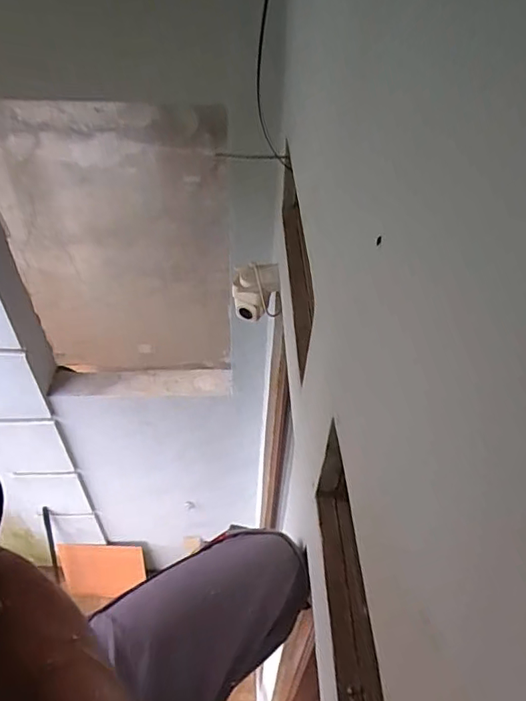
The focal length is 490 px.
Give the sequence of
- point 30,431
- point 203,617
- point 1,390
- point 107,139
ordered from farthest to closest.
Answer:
point 107,139, point 30,431, point 1,390, point 203,617

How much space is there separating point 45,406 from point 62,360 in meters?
0.198

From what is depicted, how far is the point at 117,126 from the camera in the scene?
6.778ft

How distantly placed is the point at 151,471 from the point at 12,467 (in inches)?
19.79

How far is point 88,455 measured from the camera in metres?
1.819

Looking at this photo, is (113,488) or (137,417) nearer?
(137,417)

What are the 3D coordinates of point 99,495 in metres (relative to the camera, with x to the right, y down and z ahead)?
(-0.664, 0.588, 2.002)

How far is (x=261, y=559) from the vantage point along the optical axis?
62.9 centimetres

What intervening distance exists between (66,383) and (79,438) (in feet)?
0.817

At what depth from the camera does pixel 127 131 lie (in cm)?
208.0

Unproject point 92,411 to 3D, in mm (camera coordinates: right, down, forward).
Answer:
(-562, 201, 1622)

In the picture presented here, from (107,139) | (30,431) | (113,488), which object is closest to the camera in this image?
(30,431)

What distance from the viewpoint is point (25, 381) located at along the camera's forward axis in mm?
1506

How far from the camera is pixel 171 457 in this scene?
1.880 metres

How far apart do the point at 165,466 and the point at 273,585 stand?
4.522 feet

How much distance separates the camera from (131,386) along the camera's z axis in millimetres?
1652

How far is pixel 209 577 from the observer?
0.608 metres

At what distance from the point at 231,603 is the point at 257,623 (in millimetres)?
38

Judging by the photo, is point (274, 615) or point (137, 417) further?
point (137, 417)

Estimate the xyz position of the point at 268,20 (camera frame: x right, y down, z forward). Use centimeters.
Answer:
(1.0, -57.8, 86.2)

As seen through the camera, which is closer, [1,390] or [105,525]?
[1,390]

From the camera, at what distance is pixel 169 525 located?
7.167ft

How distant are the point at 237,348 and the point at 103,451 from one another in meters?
0.669
